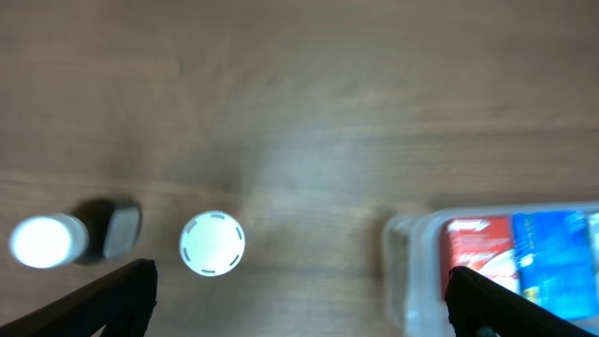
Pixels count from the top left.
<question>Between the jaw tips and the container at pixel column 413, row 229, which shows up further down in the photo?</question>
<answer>the jaw tips</answer>
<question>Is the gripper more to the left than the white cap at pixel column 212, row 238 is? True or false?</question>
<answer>false</answer>
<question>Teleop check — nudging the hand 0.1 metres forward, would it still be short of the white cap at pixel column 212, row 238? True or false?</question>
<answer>false</answer>
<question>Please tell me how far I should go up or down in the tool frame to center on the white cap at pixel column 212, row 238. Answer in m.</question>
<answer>down 0.036 metres</answer>
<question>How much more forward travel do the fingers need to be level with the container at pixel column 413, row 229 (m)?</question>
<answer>0.198 metres</answer>
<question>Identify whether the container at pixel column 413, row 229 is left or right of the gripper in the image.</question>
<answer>right</answer>
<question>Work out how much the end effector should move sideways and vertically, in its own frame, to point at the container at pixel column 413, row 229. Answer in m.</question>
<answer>right 0.123 metres and down 0.133 metres</answer>
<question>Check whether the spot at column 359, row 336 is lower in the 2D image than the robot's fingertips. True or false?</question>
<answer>true</answer>
